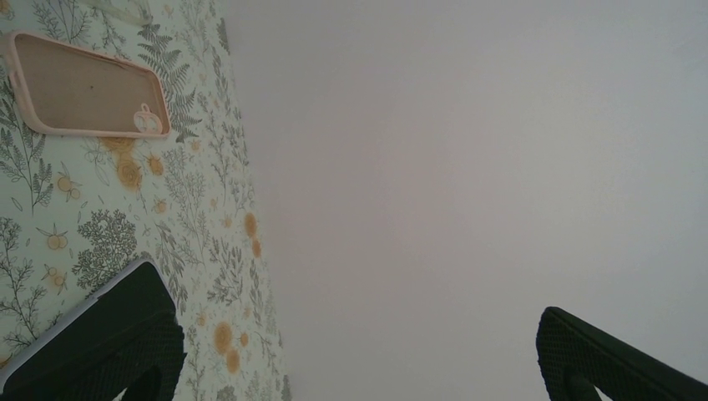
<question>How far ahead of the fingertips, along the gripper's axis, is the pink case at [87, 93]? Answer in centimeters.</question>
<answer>24.7 cm</answer>
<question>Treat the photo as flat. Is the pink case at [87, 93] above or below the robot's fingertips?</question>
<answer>above</answer>
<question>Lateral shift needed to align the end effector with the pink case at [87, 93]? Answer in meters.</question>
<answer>left: 0.246 m</answer>
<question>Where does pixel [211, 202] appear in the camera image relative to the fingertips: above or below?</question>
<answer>above</answer>
